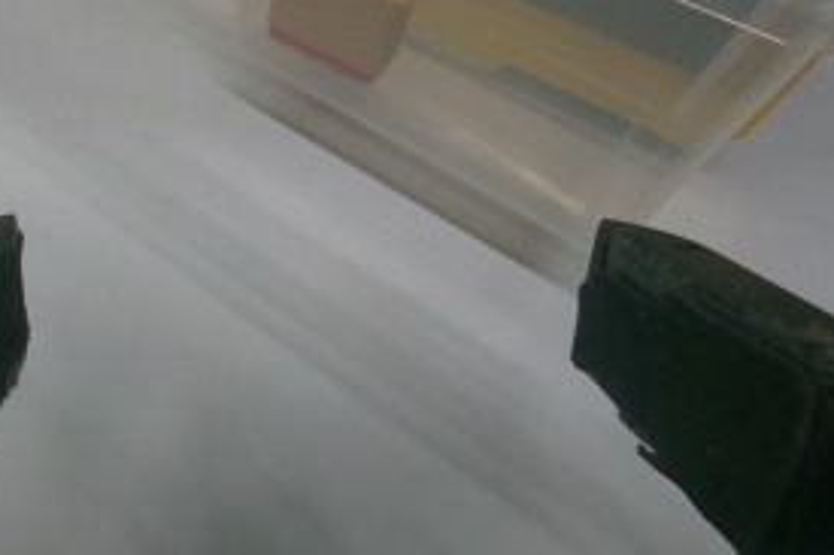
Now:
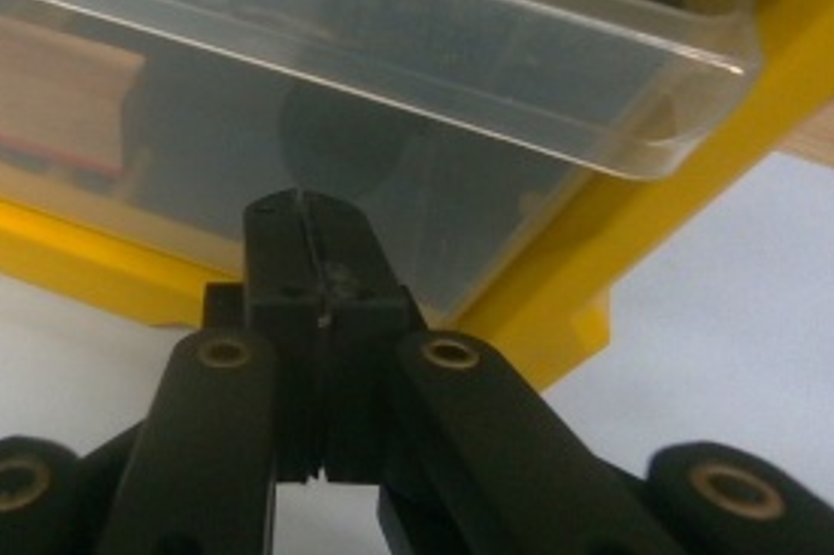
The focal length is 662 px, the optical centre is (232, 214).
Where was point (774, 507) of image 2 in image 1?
on the gripper
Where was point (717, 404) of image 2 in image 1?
out of view
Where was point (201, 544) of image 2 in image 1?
on the gripper
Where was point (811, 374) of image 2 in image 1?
out of view
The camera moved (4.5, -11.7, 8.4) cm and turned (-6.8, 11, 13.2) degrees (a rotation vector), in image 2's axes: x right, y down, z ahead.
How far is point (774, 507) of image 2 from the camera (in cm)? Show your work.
Match in image 1: it moves with the camera, so can't triangulate
Depth ≈ 5.3 cm
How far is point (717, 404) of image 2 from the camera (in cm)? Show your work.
Match in image 1: out of view, so can't triangulate
Depth ≈ 15.9 cm
